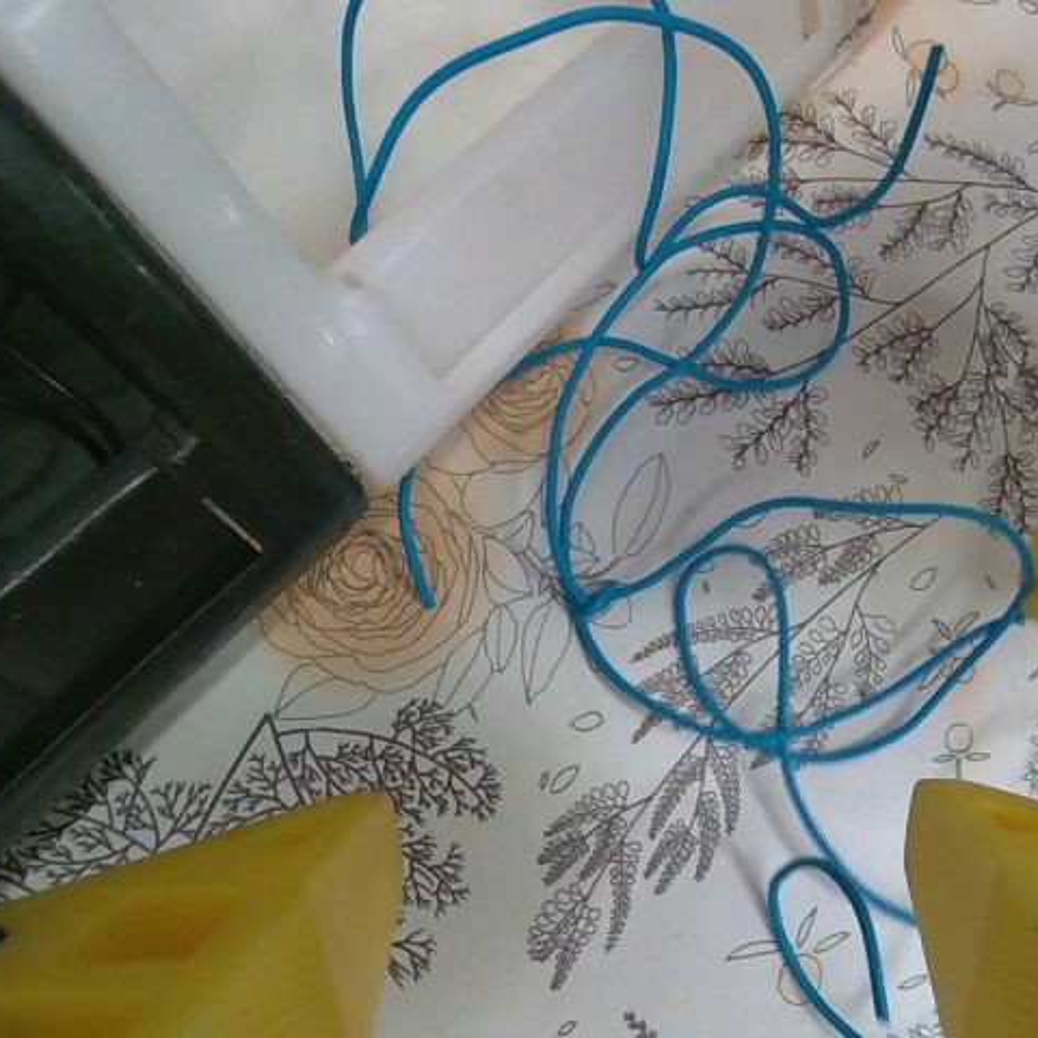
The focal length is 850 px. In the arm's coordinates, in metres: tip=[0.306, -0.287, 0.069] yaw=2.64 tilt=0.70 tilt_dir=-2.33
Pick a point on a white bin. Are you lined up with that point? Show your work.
White bin: at (478, 241)
Going straight down, the gripper lands at: (586, 789)
Error right in the picture ≈ -0.020 m
Error up in the picture ≈ 0.074 m
Picture right, in the arm's axes = (cos(yaw), sin(yaw)) = (cos(2.64), sin(2.64)) = (-0.877, 0.481)
Picture up, in the arm's axes = (-sin(yaw), cos(yaw)) = (-0.481, -0.877)
Move = error right × picture right + error up × picture up = -0.020 × (-0.877, 0.481) + 0.074 × (-0.481, -0.877) = (-0.018, -0.075) m
Goal = tip + move = (0.306, -0.287) + (-0.018, -0.075) = (0.288, -0.362) m
Length of the move = √((-0.018)² + (-0.075)²) = 0.077 m
Lined up (within 0.02 m)? 0.077 ≥ 0.02, so no
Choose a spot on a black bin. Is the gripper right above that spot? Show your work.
Black bin: at (65, 498)
Going straight down, the gripper lands at: (586, 789)
Error right in the picture ≈ -0.066 m
Error up in the picture ≈ 0.037 m
Picture right, in the arm's axes = (cos(yaw), sin(yaw)) = (cos(2.64), sin(2.64)) = (-0.877, 0.481)
Picture up, in the arm's axes = (-sin(yaw), cos(yaw)) = (-0.481, -0.877)
Move = error right × picture right + error up × picture up = -0.066 × (-0.877, 0.481) + 0.037 × (-0.481, -0.877) = (0.040, -0.064) m
Goal = tip + move = (0.306, -0.287) + (0.040, -0.064) = (0.346, -0.351) m
Length of the move = √(0.040² + (-0.064)²) = 0.075 m
Lined up (within 0.02 m)? 0.075 ≥ 0.02, so no
